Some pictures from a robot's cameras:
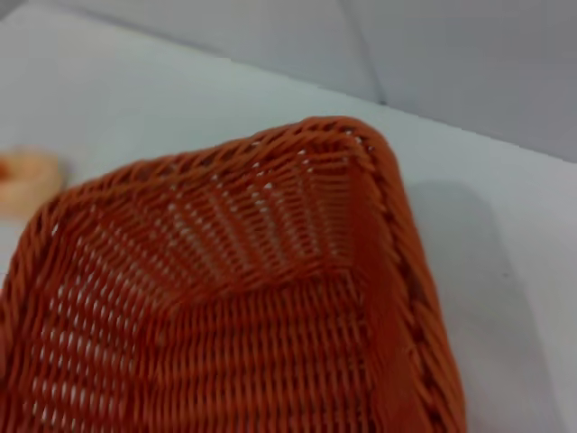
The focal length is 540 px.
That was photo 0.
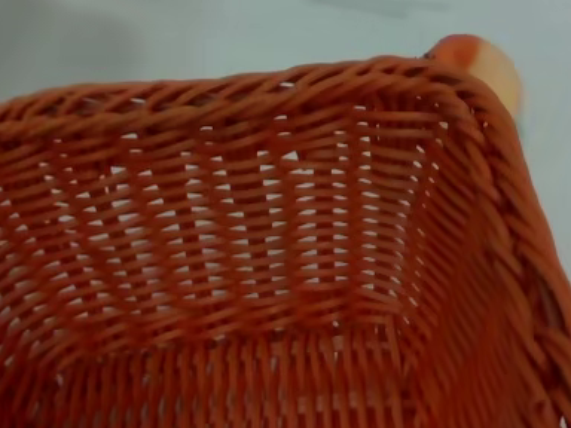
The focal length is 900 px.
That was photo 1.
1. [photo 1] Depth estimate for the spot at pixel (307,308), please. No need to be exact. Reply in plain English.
Maybe 371 mm.
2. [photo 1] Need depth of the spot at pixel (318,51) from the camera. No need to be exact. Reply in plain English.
The camera is 547 mm from the spot at pixel (318,51).
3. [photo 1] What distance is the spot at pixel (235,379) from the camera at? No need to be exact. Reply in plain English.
357 mm, roughly.
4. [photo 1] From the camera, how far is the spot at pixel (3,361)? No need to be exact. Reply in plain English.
338 mm from the camera.
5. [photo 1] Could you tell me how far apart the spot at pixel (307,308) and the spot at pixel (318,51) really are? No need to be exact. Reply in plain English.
Straight line: 225 mm.
